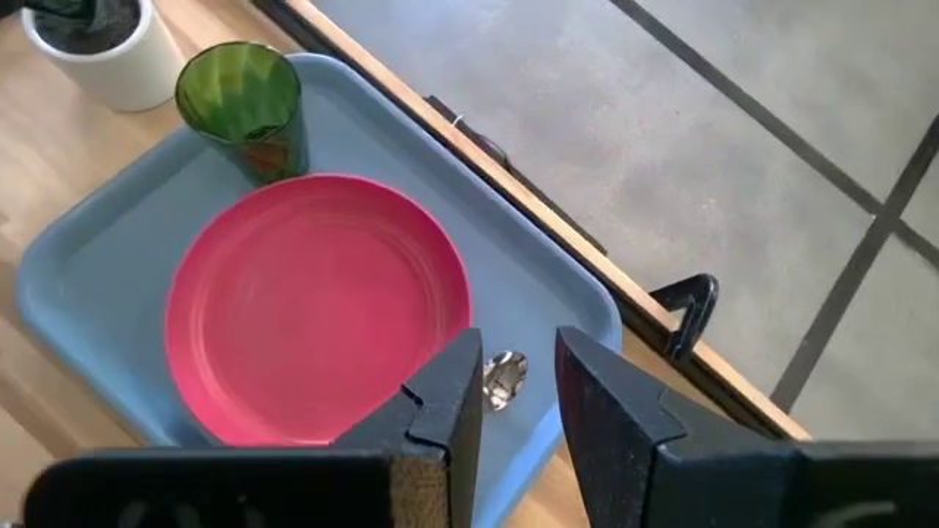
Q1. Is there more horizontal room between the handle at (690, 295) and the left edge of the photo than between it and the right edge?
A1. Yes.

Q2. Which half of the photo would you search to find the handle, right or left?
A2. Right.

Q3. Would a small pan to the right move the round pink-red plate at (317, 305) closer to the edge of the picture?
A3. Yes.

